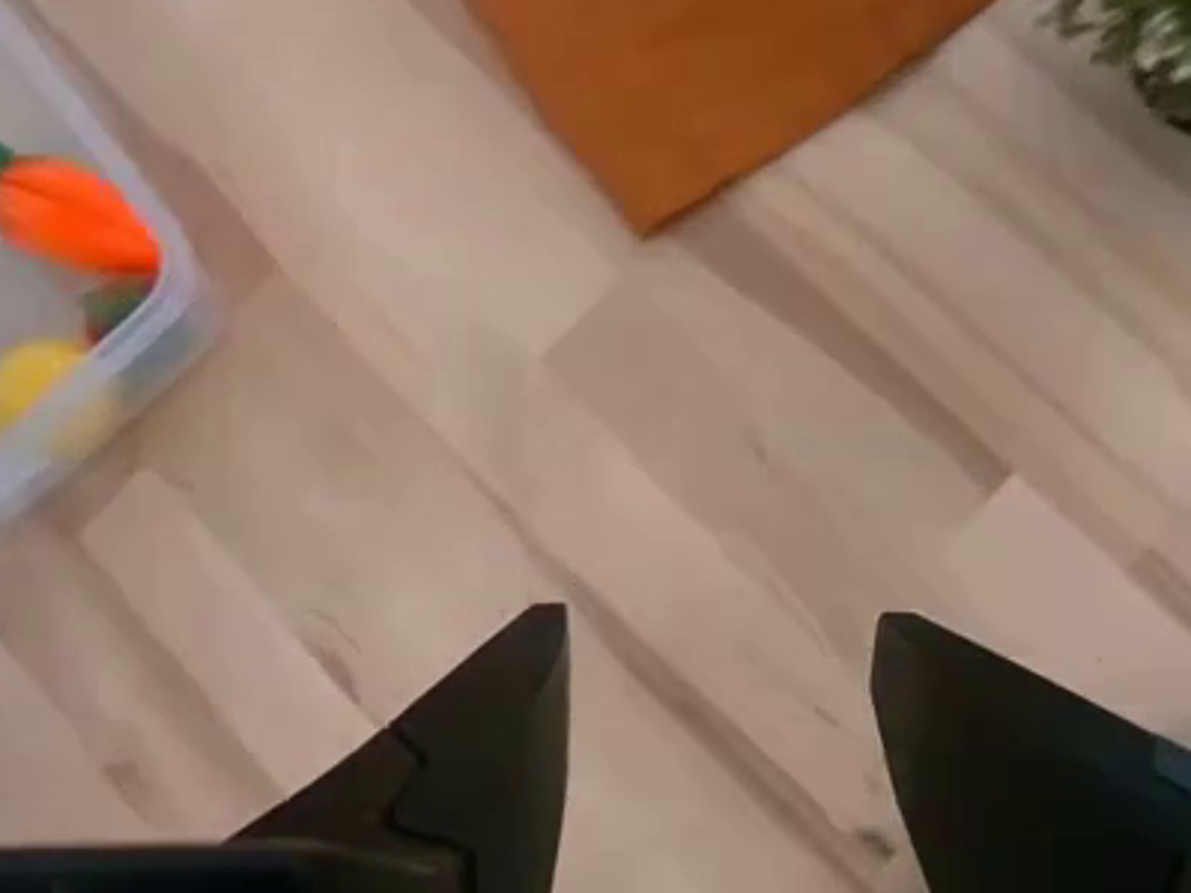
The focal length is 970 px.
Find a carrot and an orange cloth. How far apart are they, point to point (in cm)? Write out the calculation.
Carrot: pixel (58, 210), depth ≈ 36.2 cm
Orange cloth: pixel (694, 46), depth ≈ 37.0 cm
Offset in the image plane ≈ 24.8 cm
Depth offset = 37.0 - 36.2 = 0.8 cm
Straight-line distance = √(offset in the image plane² + depth offset²) = √(24.8² + 0.8²) = 24.8 cm
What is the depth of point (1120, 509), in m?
0.34
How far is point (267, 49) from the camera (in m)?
0.40
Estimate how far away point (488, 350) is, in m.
0.37
